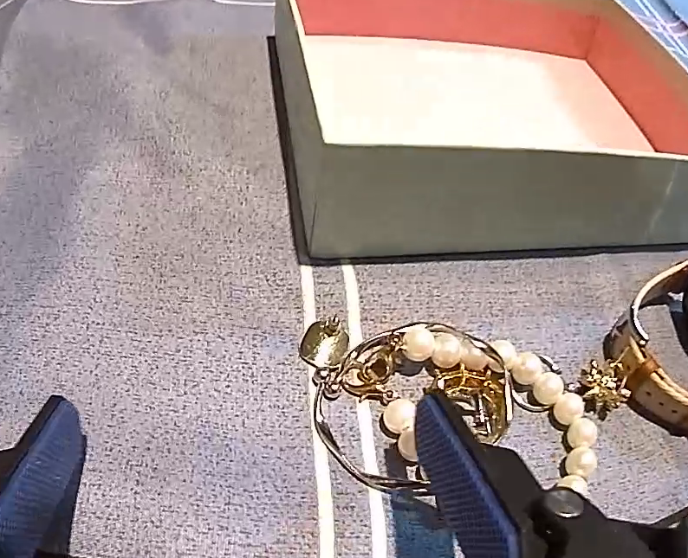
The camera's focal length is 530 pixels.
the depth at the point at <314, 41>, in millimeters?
255 mm
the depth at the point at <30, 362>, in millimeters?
136 mm
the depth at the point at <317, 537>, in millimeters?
123 mm
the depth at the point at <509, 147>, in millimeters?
147 mm
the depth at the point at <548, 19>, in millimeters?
269 mm
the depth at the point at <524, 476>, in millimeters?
87 mm
